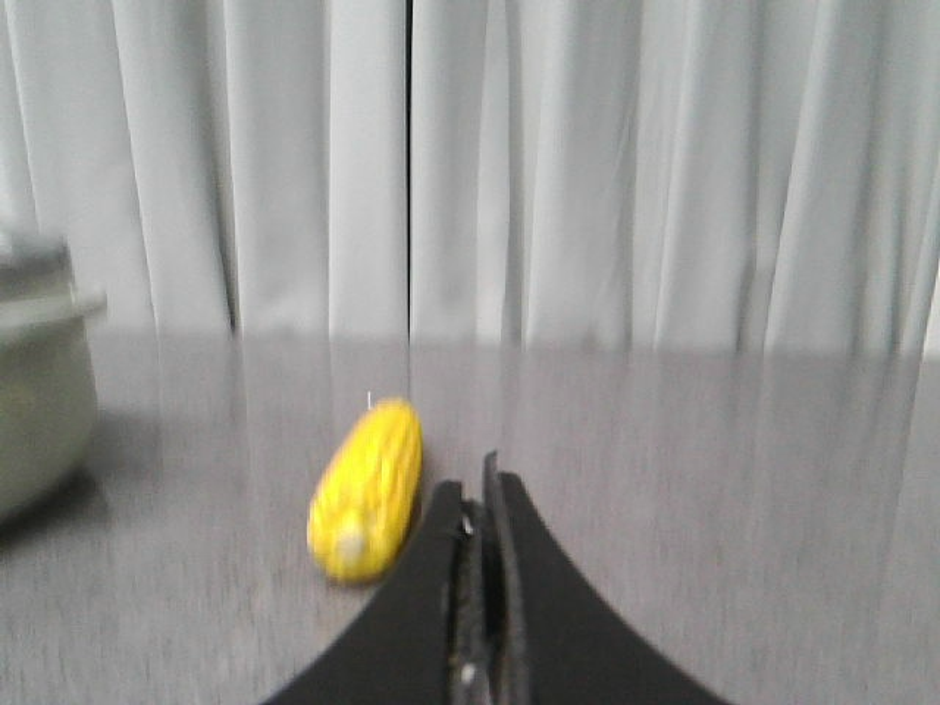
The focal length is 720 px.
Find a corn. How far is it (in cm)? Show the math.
Pixel: (363, 500)
Edge pixels: (322, 477), (413, 502)
Size in the image = sqrt((413 - 322)^2 + (502 - 477)^2) = 94 px
Physical size ≈ 4.9 cm
Distance = focal length * physical size / size in the image = 720 * 4.9 / 94 = 37.5 cm
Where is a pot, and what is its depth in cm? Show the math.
Pixel: (47, 381)
Edge pixels: (52, 240), (52, 486)
Size in the image = 486 - 240 = 246 px
Physical size ≈ 14.6 cm
Distance = focal length * physical size / size in the image = 720 * 14.6 / 246 = 42.7 cm
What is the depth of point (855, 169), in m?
0.722
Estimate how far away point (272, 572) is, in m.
0.366
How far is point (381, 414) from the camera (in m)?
0.460
